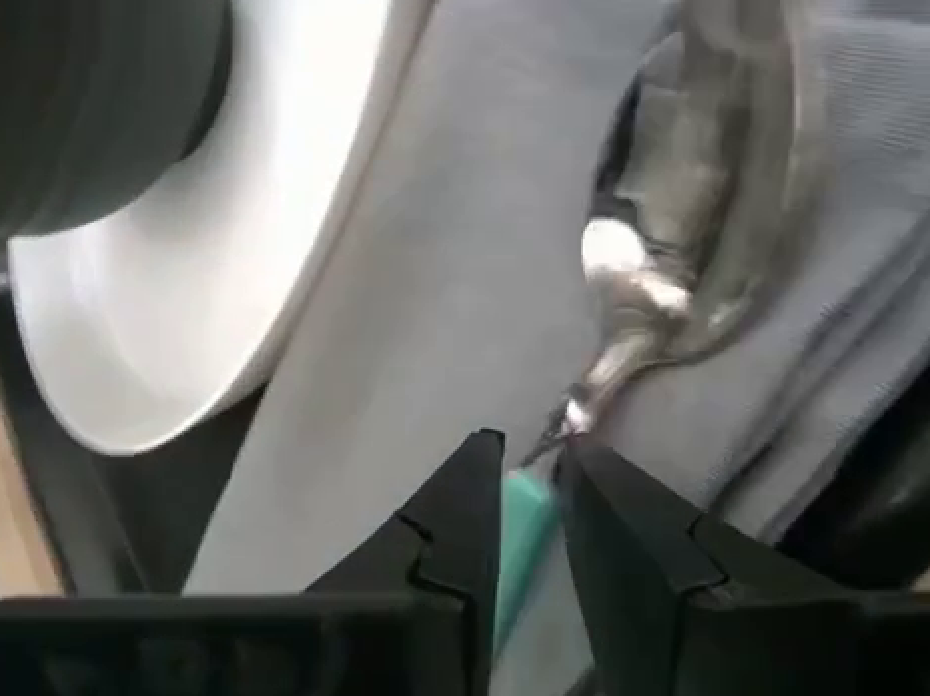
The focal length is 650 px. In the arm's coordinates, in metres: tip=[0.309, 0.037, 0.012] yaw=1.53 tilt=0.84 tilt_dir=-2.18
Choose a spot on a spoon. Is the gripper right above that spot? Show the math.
Spoon: pixel (705, 222)
Where the gripper would land: (543, 464)
Gap right in the image ≈ 0.027 m
Gap up in the image ≈ 0.037 m
Image right, in the arm's axes = (cos(yaw), sin(yaw)) = (cos(1.53), sin(1.53)) = (0.041, 0.999)
Image up, in the arm's axes = (-sin(yaw), cos(yaw)) = (-0.999, 0.041)
Move = gap right × image right + gap up × image up = 0.027 × (0.041, 0.999) + 0.037 × (-0.999, 0.041) = (-0.036, 0.028) m
New position = tip + move = (0.309, 0.037) + (-0.036, 0.028) = (0.273, 0.065) m
Distance to move = √((-0.036)² + 0.028²) = 0.046 m
Lined up (within 0.02 m)? 0.046 ≥ 0.02, so no
